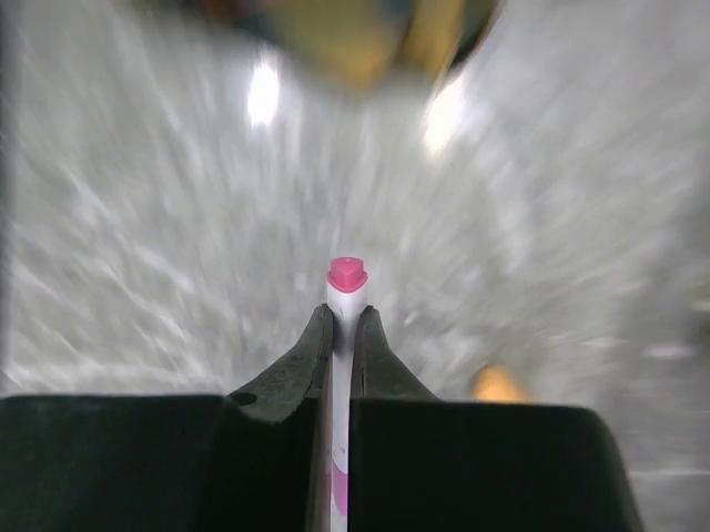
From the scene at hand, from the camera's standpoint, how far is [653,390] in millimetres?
282

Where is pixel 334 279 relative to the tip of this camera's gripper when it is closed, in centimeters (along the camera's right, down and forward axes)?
(-0.3, -1.4, -1.8)

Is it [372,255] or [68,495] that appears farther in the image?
[372,255]

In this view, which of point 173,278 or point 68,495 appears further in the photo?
point 173,278

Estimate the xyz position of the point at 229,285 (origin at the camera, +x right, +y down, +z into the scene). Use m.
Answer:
(-0.084, 0.013, 0.272)

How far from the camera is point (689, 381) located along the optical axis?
280 mm

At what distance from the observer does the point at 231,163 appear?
256 mm

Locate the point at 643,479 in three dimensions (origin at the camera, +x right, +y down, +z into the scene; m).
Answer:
(0.192, 0.148, 0.295)

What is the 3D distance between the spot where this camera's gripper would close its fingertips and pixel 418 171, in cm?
13.4

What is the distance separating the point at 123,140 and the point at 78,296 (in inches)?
4.10

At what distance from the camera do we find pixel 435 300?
27.2 centimetres

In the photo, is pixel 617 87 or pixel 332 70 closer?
pixel 332 70

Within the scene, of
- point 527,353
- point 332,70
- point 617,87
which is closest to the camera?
point 332,70

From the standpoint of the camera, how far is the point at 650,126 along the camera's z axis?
0.248 metres

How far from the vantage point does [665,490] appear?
0.974 feet

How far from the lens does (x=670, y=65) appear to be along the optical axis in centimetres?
24.1

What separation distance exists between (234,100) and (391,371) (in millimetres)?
213

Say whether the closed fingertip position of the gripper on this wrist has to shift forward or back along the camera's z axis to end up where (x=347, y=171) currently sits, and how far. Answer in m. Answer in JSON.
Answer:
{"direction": "forward", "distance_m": 0.107}

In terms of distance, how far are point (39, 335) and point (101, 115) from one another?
0.148 meters

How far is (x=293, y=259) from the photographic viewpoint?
26.8 centimetres

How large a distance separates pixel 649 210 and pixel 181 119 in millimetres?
281

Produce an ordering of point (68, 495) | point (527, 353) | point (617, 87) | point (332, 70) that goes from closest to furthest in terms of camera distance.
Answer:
point (68, 495) → point (332, 70) → point (617, 87) → point (527, 353)

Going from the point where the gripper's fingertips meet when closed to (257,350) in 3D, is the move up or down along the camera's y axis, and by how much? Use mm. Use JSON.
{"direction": "down", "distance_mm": 38}

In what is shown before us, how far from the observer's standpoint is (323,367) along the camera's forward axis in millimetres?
93

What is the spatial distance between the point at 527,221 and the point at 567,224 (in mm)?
24

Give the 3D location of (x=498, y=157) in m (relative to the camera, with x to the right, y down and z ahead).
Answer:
(0.079, -0.062, 0.253)

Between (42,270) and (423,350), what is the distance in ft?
0.806
